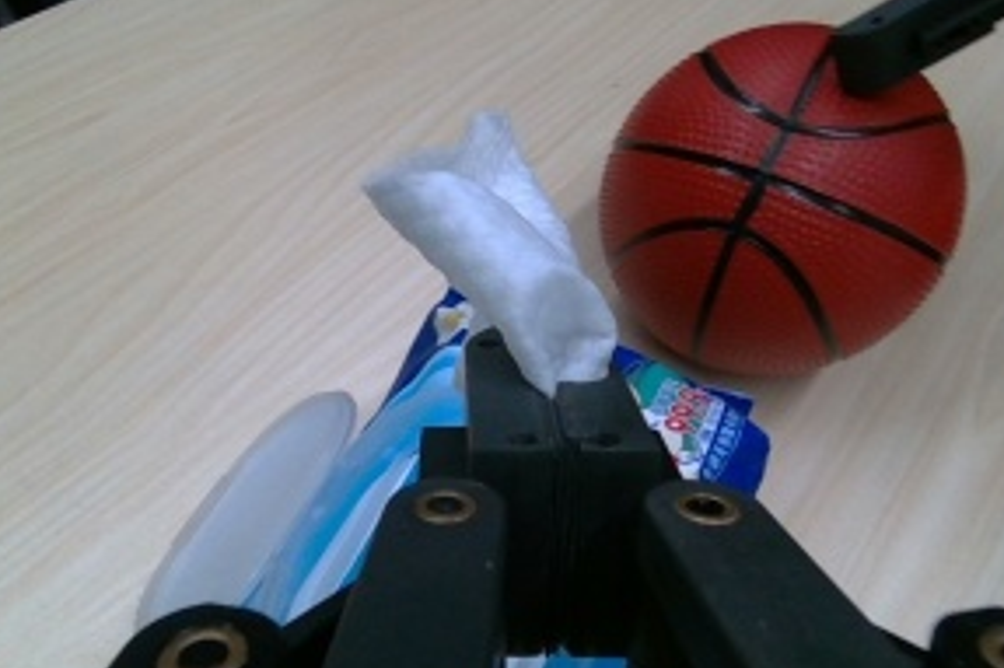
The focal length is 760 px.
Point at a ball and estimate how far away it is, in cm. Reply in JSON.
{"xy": [781, 201], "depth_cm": 23.5}
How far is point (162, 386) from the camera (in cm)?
29.8
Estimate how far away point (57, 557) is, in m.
0.255
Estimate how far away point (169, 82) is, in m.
0.420
